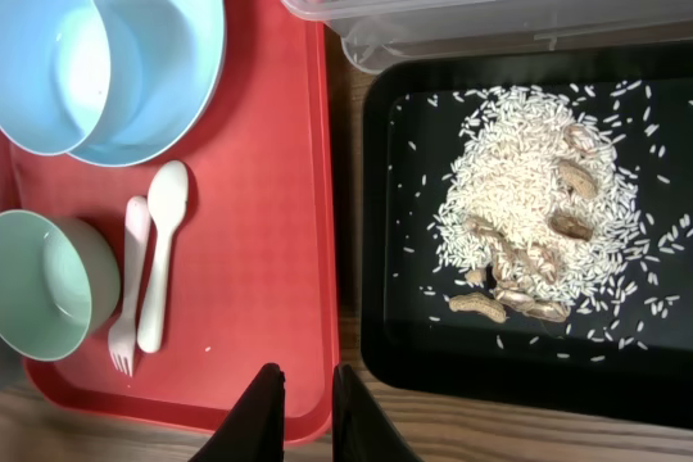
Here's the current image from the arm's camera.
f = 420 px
Please estimate how far the black tray at (653, 385) lies ahead of the gripper tips along its pointing axis. Reply in plain English.
About 108 millimetres.
How much left-right adjustment before the fingers are lined up with the black tray at (653, 385)? Reply in plain English.
Probably 198 millimetres to the right.
In the wrist image, what vertical offset does the black tray at (653, 385) have from the end effector's pointing axis? Reply in plain English.
Roughly 108 millimetres down.
Sideways adjustment for the light blue bowl at (55, 46)? Reply in plain English.
From here, 196 millimetres to the left.
